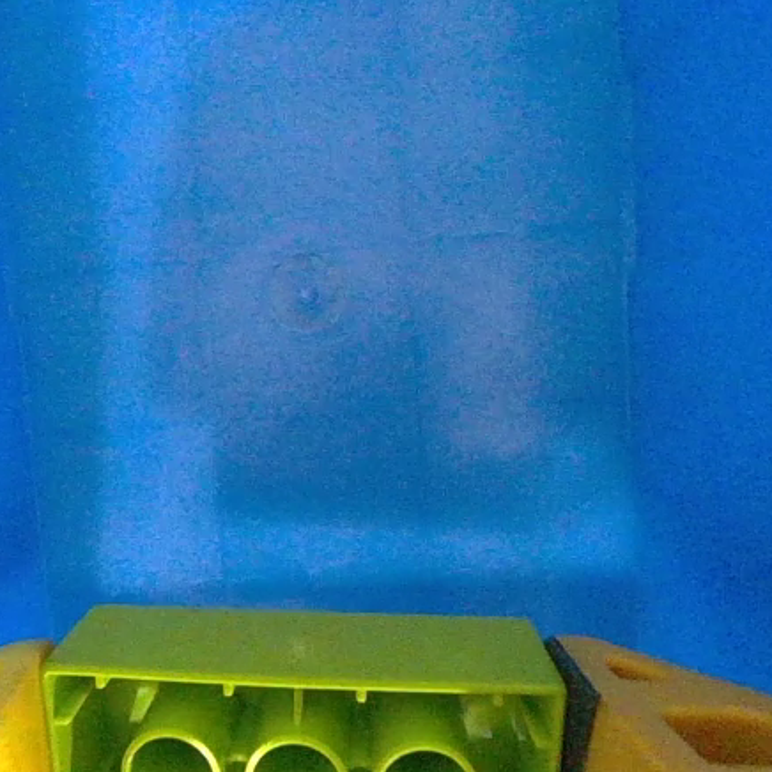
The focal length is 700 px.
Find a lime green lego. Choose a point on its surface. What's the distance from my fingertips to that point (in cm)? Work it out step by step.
Where the fingertips would meet: pixel (304, 682), depth ~ 9.3 cm
Lime green lego: pixel (213, 726), depth ~ 8.5 cm
Forward = object depth - fingertip depth = 8.5 - 9.3 = -0.8 cm
Right of the fingertips ~ -1.1 cm
Down from the fingertips ~ 0.3 cm
Straight-line distance = sqrt(forward**2 + right**2 + down**2) = sqrt((-0.8)**2 + (-1.1)**2 + 0.3**2) = 1.4 cm
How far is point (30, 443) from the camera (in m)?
0.15
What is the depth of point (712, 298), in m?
0.12
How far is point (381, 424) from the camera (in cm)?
14.2
